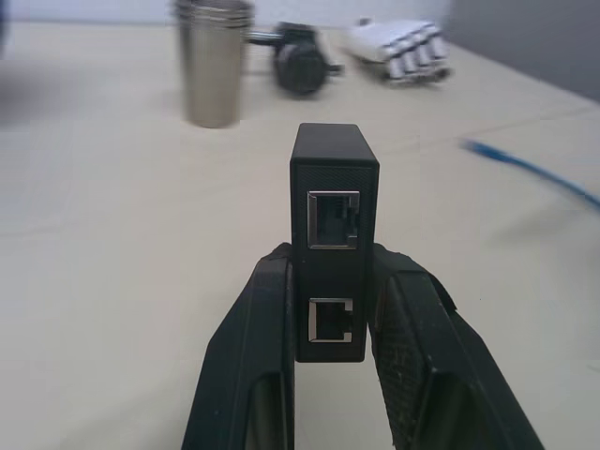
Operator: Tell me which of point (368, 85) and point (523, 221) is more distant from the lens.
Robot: point (368, 85)
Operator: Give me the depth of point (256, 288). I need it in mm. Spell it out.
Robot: seventy-four millimetres
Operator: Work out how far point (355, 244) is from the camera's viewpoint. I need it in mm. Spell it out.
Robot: eighty-four millimetres
